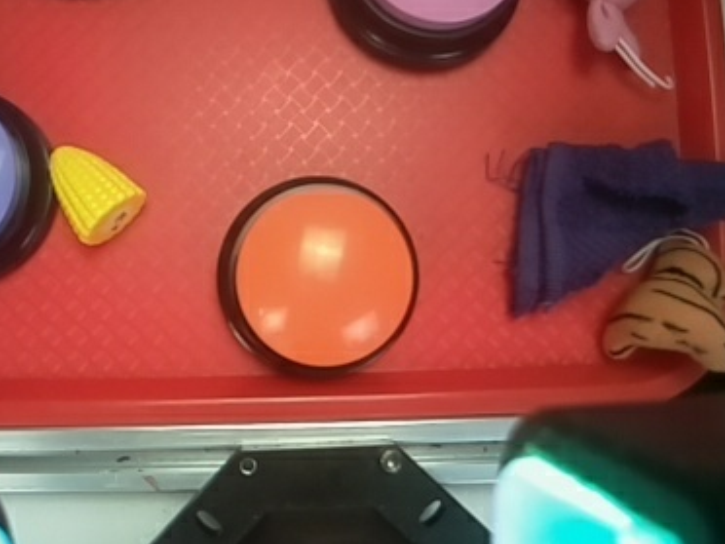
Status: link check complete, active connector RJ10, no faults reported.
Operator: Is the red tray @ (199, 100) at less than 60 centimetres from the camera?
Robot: yes
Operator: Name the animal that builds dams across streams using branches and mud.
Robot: The beaver builds dams from branches and mud.
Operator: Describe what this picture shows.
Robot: A red tray holds large round buttons in orange, purple and blue, along with a piece of toy corn, a dark blue cloth and some small toys, with black gripper parts at the bottom edge.
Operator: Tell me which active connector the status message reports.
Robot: RJ10
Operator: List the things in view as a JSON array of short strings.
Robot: ["red tray", "orange round button", "purple round button", "blue round button", "yellow toy corn piece", "dark blue cloth", "tan toy with dark stripes", "pink object with a white loop", "black gripper parts", "glowing teal object"]
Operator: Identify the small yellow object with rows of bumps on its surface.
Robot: It is a piece of toy corn on the cob.
